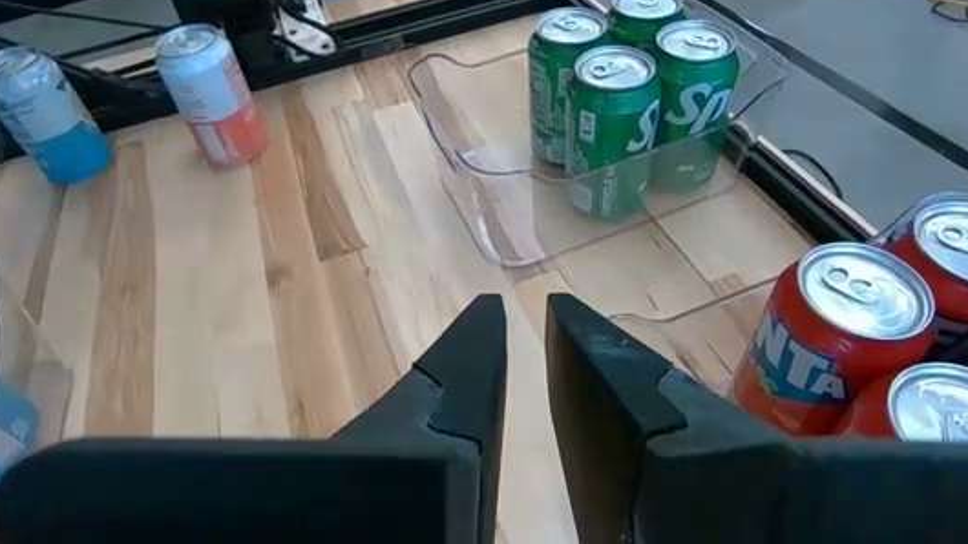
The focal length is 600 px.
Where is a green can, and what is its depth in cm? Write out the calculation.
Location: (572, 26)
Endpoints: (531, 146), (578, 8)
Size in pixels = √((578 − 531)² + (146 − 8)²) = 146 px
Actual size ≈ 12.0 cm
Depth = focal length × actual size ÷ size in pixels = 600 × 12.0 ÷ 146 = 49.3 cm
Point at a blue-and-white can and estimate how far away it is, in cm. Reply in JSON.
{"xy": [24, 86], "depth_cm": 50.6}
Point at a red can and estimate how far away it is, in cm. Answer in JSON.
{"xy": [844, 333], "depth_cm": 25.4}
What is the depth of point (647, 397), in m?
0.067
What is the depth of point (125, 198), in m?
0.563
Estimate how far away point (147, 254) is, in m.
0.508
